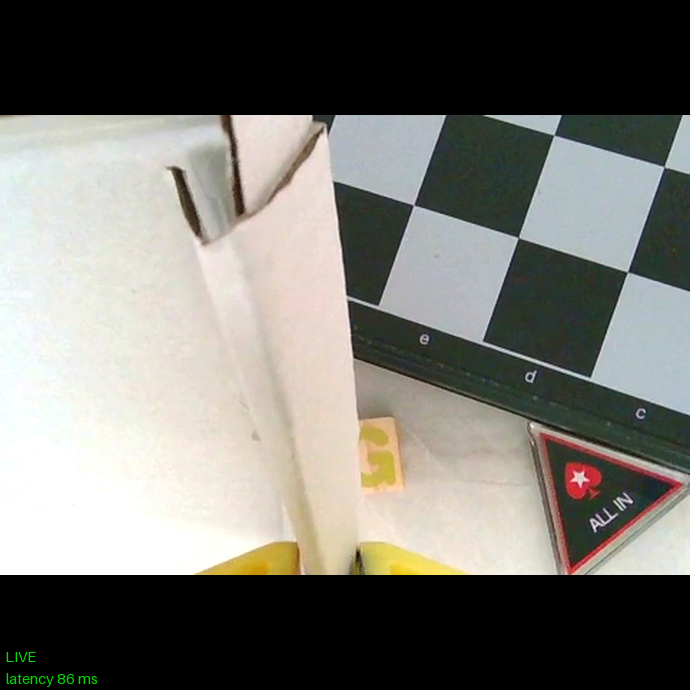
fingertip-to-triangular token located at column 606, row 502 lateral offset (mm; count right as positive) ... 114
